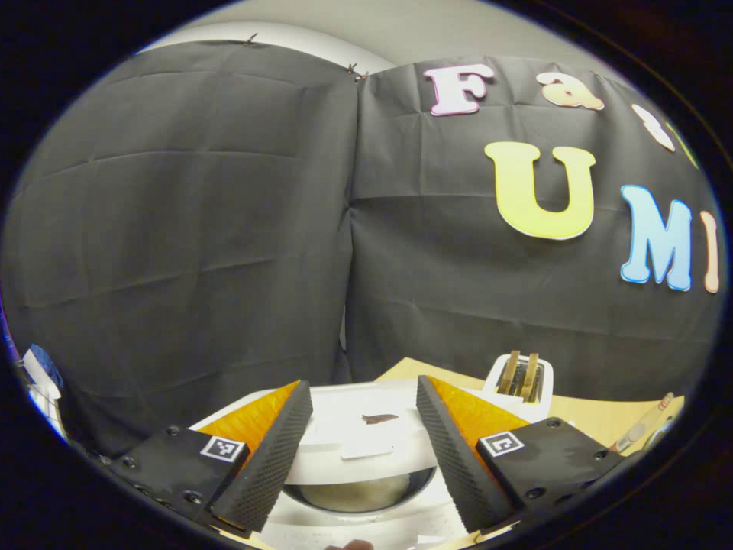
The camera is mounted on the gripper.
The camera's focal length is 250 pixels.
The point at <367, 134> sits 80.9cm from the camera.
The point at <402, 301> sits 83.4cm from the camera.
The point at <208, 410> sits 63.0cm from the camera.
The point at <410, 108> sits 69.0cm from the camera.
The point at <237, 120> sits 55.7cm from the camera.
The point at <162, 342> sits 52.5cm from the camera.
